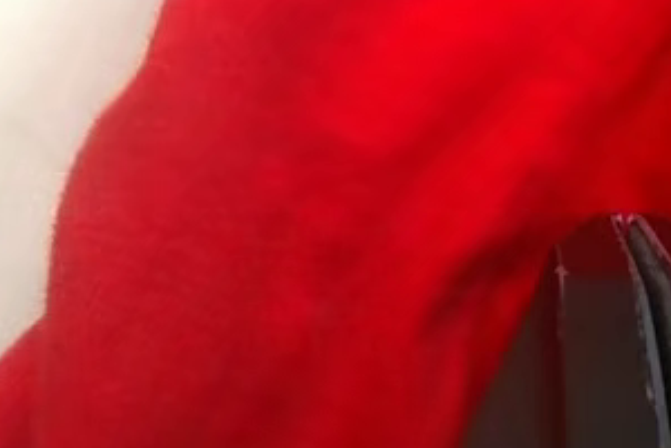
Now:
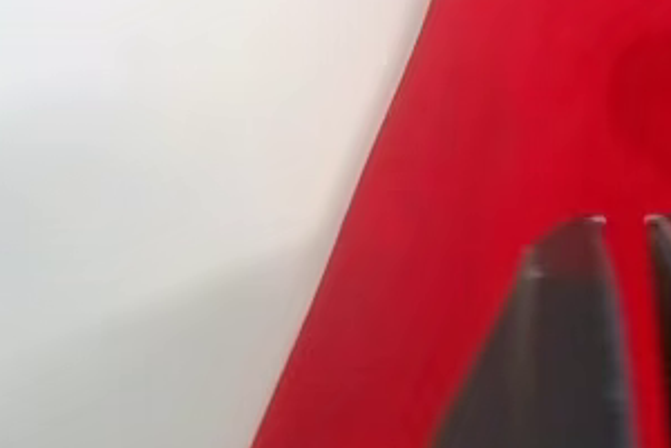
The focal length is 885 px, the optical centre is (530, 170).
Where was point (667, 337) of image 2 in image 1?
on the gripper
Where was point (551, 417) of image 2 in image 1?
on the gripper
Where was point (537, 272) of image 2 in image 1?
on the gripper
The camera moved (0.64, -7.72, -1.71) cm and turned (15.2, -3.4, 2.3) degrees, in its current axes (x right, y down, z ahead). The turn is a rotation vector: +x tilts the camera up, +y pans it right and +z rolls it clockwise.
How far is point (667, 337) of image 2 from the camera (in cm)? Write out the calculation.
Same point in image 1: it moves with the camera, so can't triangulate
Depth ≈ 7.8 cm
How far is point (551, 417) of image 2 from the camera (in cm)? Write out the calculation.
Same point in image 1: it moves with the camera, so can't triangulate
Depth ≈ 6.2 cm
